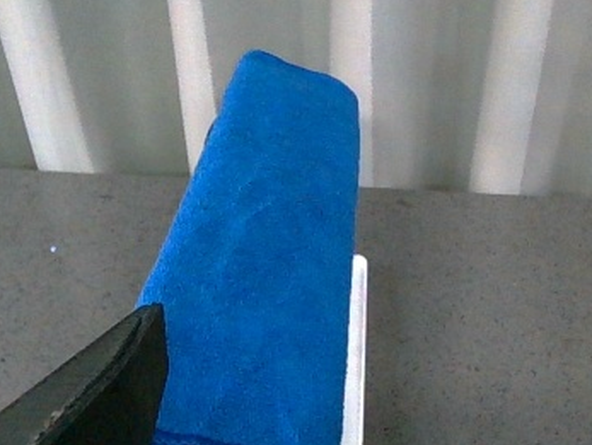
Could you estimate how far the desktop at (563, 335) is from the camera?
495mm
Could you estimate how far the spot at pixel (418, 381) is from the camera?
466mm
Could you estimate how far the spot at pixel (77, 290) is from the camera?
558mm
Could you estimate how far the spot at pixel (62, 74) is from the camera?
646mm
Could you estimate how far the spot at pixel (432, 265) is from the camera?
572mm
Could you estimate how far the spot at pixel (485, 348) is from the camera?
487mm
